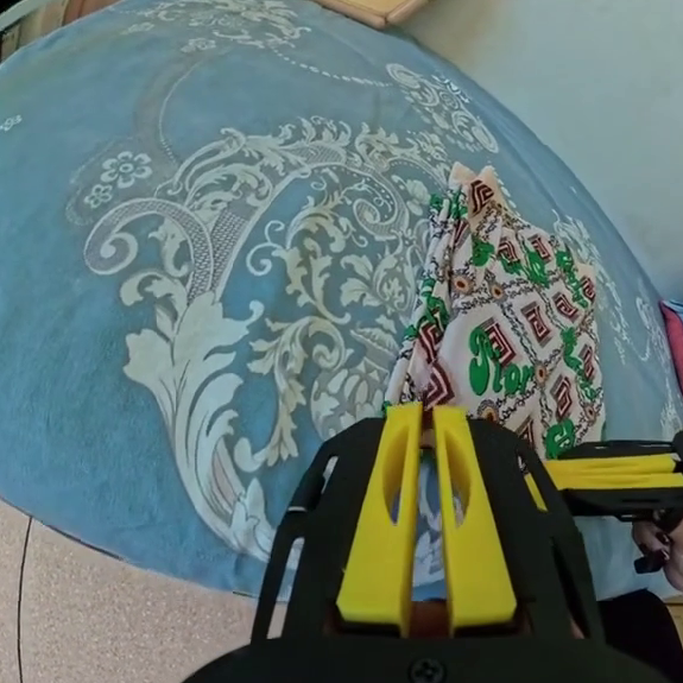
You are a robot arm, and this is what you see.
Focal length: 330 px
**Depth to the point at (535, 303), please. Tell me briefly.**
Roughly 30.2 centimetres from the viewpoint.

**Tell me how far it is between the point at (152, 448) and the point at (563, 291). Tell me briefly.**
Looks like 42.9 centimetres.

**Estimate the true distance between the point at (197, 210) and the point at (493, 149). Tell me briefly.**
49.7 centimetres

